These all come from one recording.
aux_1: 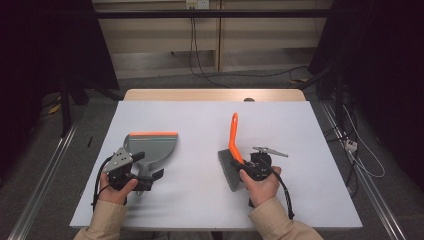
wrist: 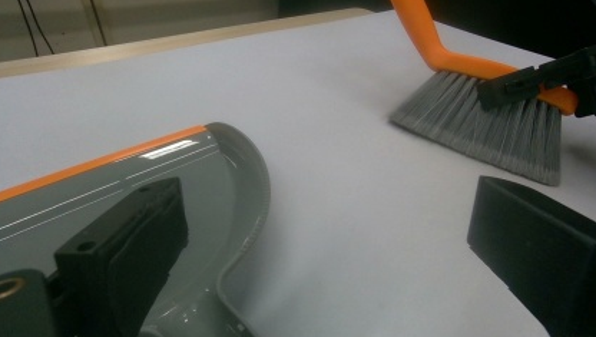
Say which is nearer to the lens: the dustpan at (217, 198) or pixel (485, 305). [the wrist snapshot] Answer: Pixel (485, 305).
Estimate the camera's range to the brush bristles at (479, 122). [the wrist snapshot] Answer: 26.5 cm.
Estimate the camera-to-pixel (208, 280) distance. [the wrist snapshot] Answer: 15.9 cm.
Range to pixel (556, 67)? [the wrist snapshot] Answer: 22.7 cm.
